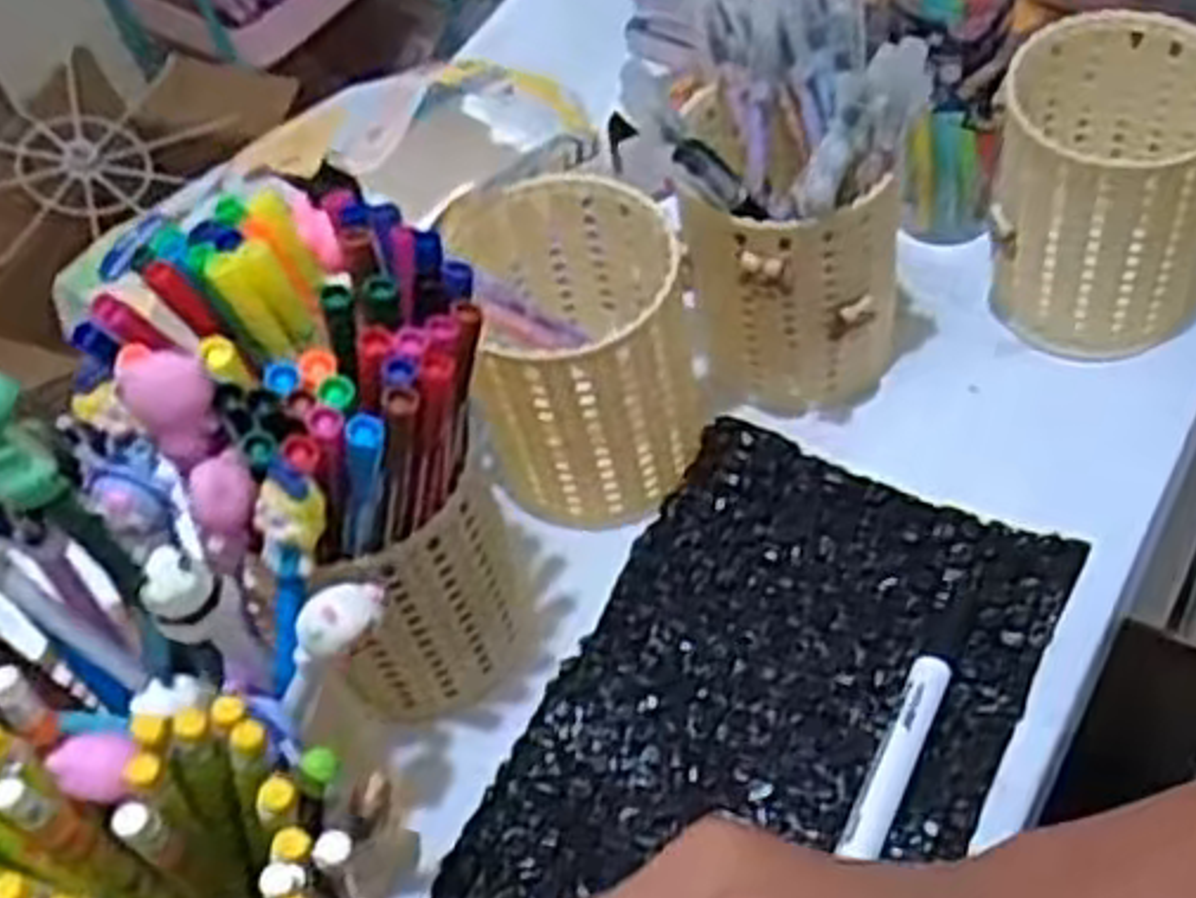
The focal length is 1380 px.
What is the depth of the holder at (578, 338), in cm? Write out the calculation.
Edges: (547, 173), (617, 527)
Actual span ≈ 13.4 cm
Span in pixels = √((617 − 547)² + (527 − 173)²) = 361 px
Distance from the camera = focal length × actual span / span in pixels = 1380 × 13.4 / 361 = 51.2 cm
